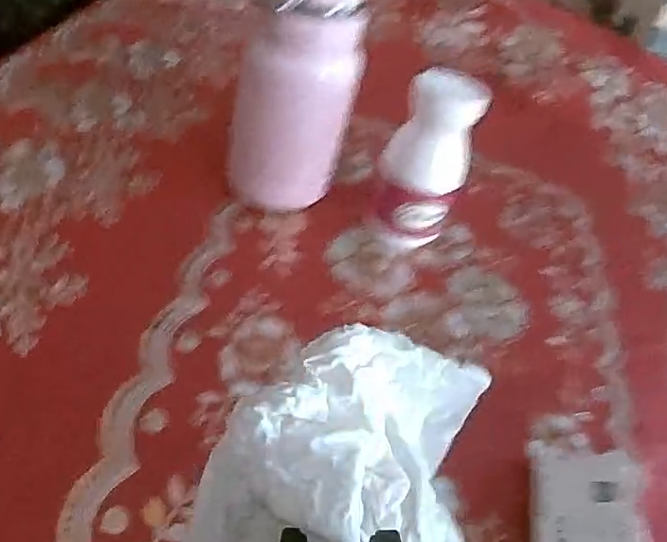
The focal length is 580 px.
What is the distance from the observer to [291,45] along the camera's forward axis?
306mm

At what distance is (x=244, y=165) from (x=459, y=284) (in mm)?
154

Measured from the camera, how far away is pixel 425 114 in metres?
0.328

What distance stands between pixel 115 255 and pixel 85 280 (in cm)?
2.6

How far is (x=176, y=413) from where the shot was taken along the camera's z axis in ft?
0.841

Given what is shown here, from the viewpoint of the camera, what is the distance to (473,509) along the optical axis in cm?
25.2

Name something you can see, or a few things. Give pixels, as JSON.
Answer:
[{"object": "tissue", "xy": [345, 444]}]

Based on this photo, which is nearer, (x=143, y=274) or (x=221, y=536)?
(x=221, y=536)

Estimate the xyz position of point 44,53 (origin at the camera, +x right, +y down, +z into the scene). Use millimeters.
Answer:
(-282, -234, 510)

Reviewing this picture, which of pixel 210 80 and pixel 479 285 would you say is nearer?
pixel 479 285

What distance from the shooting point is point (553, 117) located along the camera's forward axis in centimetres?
62.5

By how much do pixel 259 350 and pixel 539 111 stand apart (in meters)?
0.484

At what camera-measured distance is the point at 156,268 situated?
0.321 metres

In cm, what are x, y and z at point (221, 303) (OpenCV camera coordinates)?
(-6.0, 1.7, 31.1)

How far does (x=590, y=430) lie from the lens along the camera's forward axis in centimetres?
30.3

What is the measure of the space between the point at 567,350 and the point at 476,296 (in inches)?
2.68

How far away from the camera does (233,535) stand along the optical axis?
0.122m

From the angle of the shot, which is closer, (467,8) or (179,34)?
(179,34)
